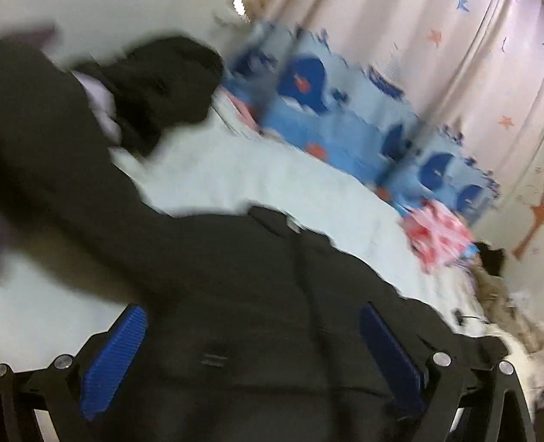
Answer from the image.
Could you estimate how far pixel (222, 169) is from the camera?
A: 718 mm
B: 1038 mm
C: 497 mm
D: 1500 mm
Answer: A
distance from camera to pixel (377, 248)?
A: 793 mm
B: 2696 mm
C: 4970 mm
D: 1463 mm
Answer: A
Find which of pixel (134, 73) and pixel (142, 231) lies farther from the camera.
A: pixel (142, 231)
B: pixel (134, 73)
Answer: B
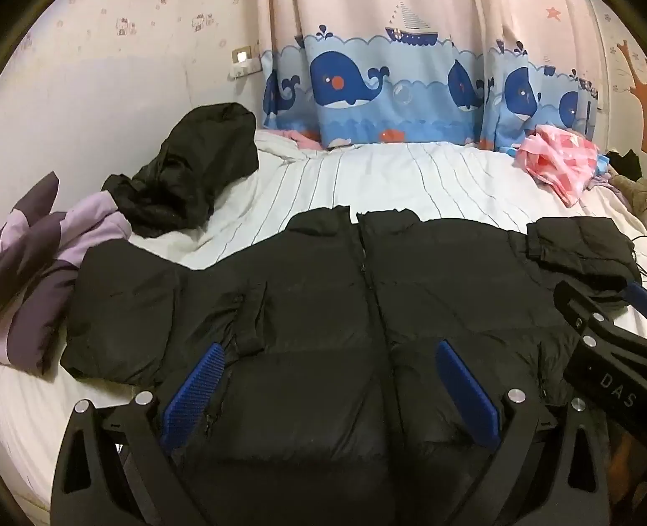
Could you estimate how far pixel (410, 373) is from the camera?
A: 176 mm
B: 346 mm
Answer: A
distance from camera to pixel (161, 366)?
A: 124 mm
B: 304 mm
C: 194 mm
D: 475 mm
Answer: C
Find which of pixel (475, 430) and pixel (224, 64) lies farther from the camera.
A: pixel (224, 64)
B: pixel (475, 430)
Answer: A
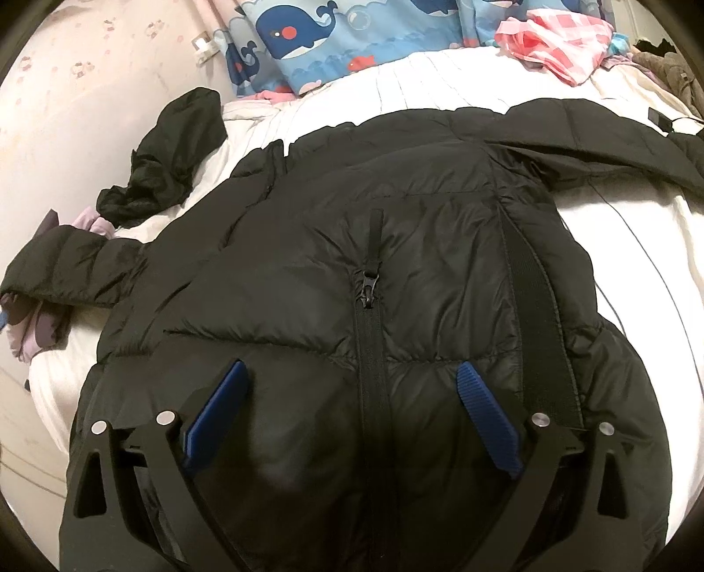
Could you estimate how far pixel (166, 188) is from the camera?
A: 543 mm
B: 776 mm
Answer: A
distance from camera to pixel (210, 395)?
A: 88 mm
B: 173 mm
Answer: A
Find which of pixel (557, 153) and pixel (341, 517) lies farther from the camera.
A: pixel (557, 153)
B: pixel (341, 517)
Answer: A
